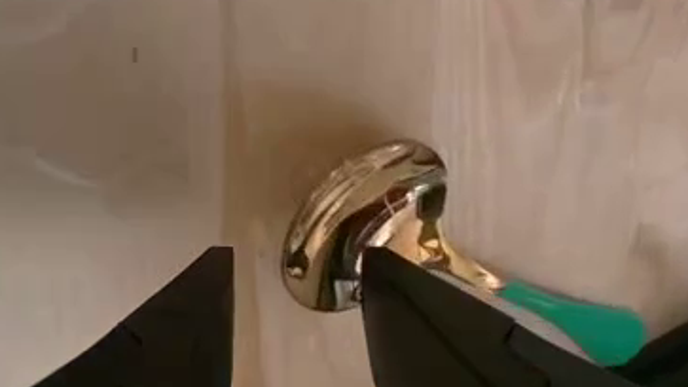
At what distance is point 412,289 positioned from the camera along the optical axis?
9.1 centimetres

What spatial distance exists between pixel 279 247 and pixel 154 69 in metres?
0.052

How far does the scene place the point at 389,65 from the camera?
0.133 meters

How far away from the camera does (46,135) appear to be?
9.6 cm

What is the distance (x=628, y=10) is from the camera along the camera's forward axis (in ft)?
0.566

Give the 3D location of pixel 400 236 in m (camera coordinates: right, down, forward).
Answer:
(0.012, 0.009, 0.138)

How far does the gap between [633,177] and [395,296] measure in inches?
5.80

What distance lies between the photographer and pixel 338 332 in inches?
6.38

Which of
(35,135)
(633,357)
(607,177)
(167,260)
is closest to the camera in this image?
(35,135)

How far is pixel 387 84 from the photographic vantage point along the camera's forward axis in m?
0.135

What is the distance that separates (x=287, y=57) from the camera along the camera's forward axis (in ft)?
0.384

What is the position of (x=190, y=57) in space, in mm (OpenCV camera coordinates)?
(-27, -24, 105)

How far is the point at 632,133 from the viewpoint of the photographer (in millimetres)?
201

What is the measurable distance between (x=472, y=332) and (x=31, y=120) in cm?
7.3

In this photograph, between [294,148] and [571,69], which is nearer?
[294,148]

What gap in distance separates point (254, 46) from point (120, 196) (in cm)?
3.7

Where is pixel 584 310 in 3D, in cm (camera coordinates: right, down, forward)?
(7.9, 3.8, 21.9)

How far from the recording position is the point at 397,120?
141 millimetres

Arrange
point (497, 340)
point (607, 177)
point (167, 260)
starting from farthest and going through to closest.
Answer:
point (607, 177), point (167, 260), point (497, 340)

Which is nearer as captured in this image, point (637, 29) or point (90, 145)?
point (90, 145)

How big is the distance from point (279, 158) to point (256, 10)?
3.1cm

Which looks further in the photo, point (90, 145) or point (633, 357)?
point (633, 357)

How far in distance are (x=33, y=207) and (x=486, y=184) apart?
0.374ft
